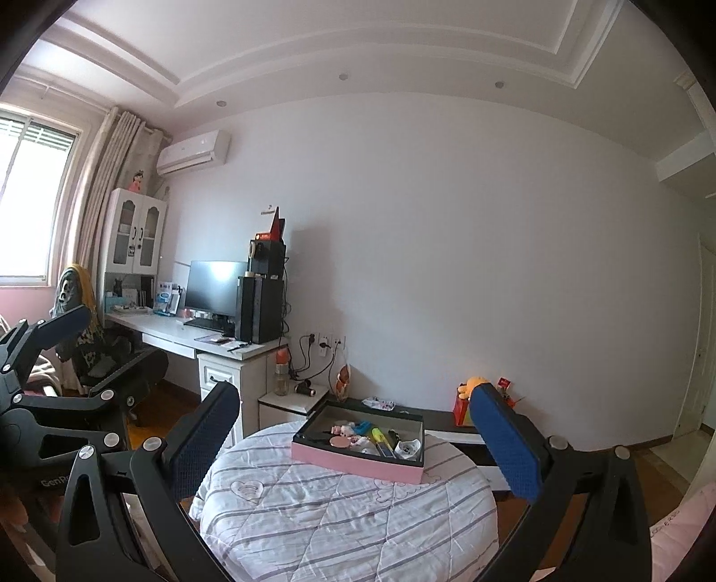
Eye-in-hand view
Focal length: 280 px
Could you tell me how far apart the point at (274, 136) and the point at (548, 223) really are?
2.0 m
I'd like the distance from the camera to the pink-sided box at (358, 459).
That's 0.5 m.
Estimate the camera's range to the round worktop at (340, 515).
The camera is 0.4 m from the round worktop at (340, 515).
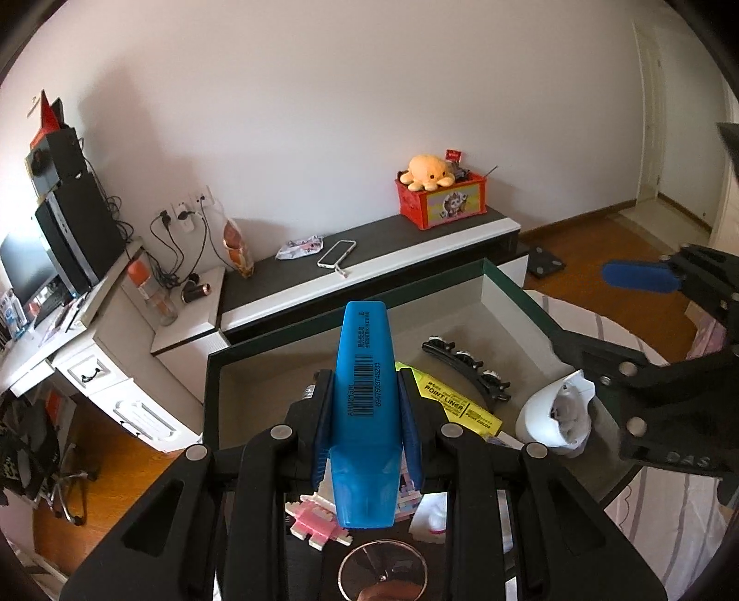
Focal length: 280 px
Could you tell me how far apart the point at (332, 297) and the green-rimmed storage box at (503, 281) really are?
0.7 m
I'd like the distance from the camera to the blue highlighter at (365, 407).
That's 0.1 m.
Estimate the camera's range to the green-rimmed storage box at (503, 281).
The camera is 0.2 m from the green-rimmed storage box at (503, 281).
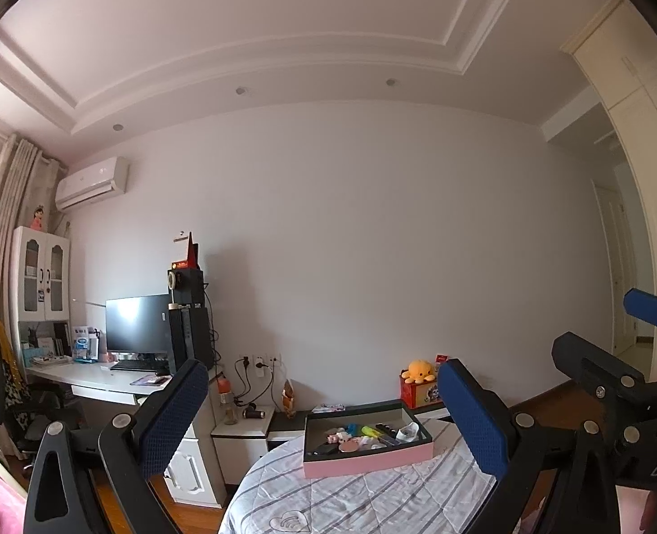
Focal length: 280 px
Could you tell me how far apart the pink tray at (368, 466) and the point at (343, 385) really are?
1.1 m
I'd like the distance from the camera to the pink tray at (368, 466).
That's 0.5 m.
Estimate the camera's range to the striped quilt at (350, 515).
The camera is 0.3 m from the striped quilt at (350, 515).
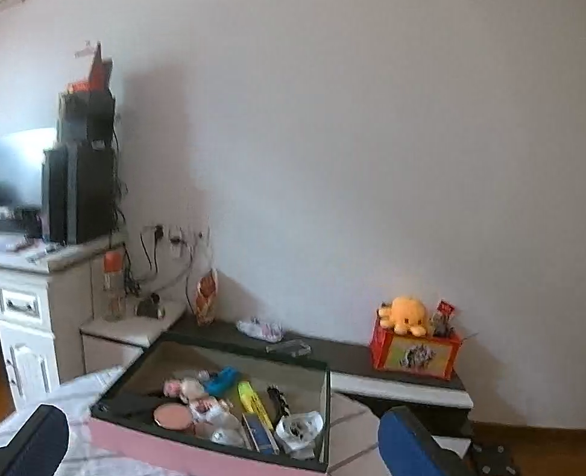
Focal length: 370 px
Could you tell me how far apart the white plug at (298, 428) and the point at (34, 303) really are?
1.0 m
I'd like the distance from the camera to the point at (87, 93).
That's 1.1 m.
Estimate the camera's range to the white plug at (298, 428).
The camera is 0.4 m from the white plug at (298, 428).
